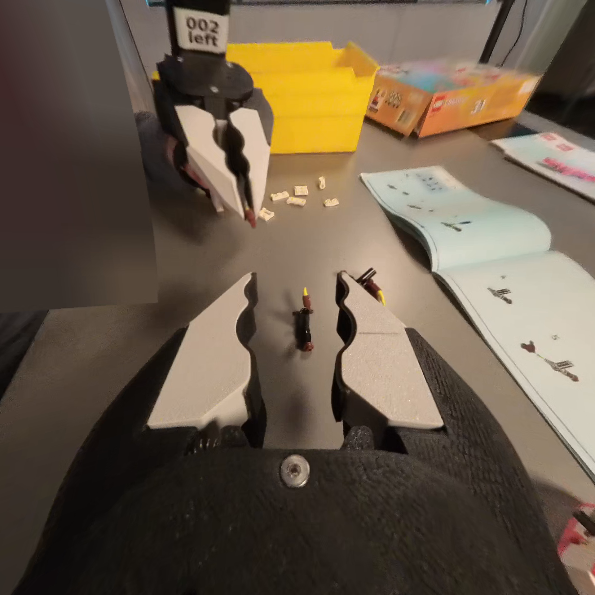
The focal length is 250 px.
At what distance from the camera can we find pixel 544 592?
0.127ft

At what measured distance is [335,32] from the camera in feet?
7.249

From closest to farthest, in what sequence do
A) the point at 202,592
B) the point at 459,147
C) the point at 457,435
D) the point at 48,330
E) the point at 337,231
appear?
the point at 202,592 → the point at 457,435 → the point at 48,330 → the point at 337,231 → the point at 459,147

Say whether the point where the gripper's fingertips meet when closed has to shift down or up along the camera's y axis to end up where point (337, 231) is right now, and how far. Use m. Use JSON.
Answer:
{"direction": "up", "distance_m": 0.057}

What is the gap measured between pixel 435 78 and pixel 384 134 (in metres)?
0.122

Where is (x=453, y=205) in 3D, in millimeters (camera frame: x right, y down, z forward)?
(178, -105, 285)

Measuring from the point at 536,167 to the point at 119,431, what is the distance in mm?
517

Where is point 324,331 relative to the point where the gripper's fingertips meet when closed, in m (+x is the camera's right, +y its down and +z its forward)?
(0.021, 0.040, 0.039)

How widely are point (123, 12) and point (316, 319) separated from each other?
3.083 m

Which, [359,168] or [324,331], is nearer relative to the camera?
[324,331]

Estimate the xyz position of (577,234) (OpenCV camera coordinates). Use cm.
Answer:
(29.5, -6.6, 26.3)

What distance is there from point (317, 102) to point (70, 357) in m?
0.386

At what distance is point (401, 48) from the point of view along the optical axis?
7.786ft

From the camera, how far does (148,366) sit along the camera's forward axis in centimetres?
7.8

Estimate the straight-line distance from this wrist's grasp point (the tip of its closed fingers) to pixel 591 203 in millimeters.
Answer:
394

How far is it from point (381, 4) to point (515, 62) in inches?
53.51

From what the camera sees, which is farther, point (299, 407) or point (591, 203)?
point (591, 203)

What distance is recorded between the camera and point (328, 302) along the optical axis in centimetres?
21.0

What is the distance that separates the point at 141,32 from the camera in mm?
1988

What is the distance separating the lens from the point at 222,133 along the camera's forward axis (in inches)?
8.46

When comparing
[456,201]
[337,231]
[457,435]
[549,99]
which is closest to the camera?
[457,435]

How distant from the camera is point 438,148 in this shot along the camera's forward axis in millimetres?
398

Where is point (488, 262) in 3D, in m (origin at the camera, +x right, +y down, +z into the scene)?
(0.177, -0.032, 0.232)

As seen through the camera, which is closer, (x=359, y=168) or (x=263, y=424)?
(x=263, y=424)

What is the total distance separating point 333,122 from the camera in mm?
353

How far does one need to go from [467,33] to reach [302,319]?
3.749m

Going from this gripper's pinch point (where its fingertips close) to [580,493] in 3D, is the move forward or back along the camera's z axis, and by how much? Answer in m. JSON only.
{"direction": "back", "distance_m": 0.023}
